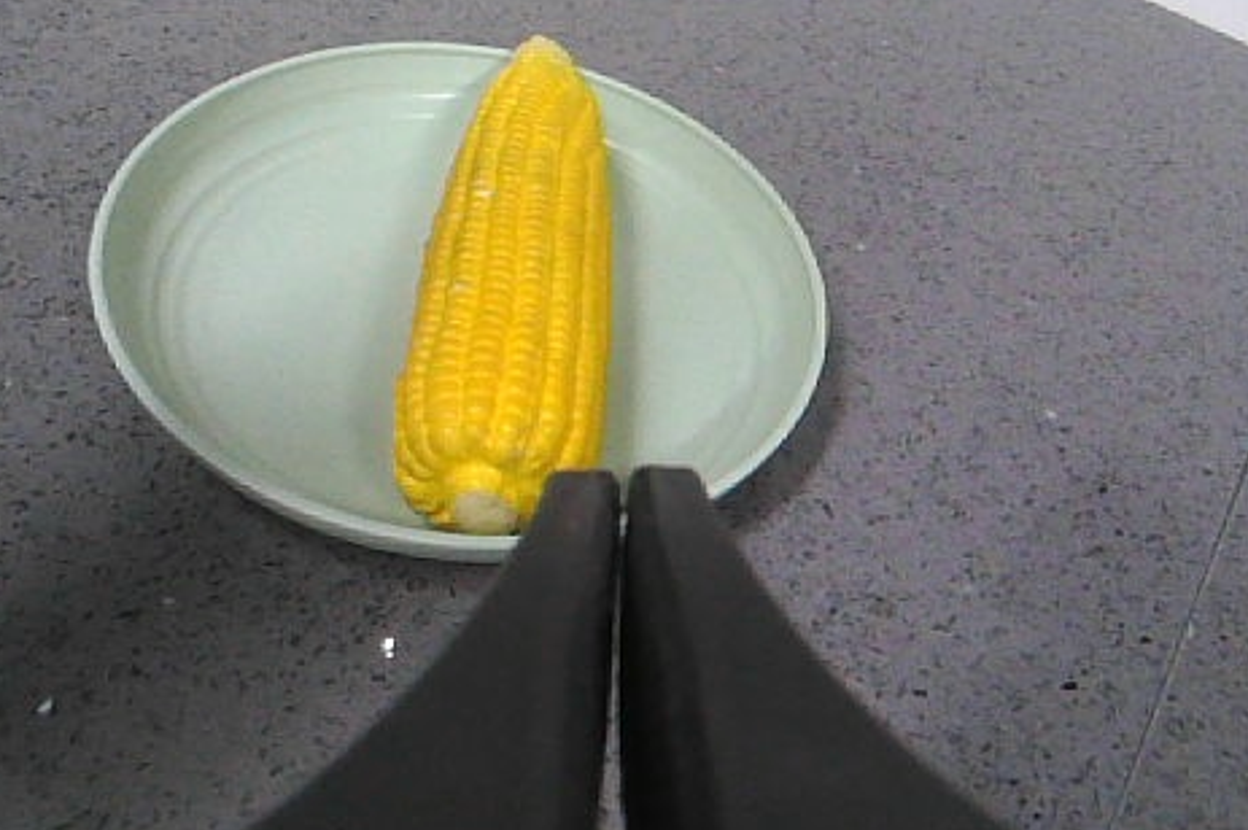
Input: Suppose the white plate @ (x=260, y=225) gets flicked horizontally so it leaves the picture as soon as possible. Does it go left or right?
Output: left
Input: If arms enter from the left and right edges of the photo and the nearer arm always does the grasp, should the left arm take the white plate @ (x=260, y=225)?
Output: yes
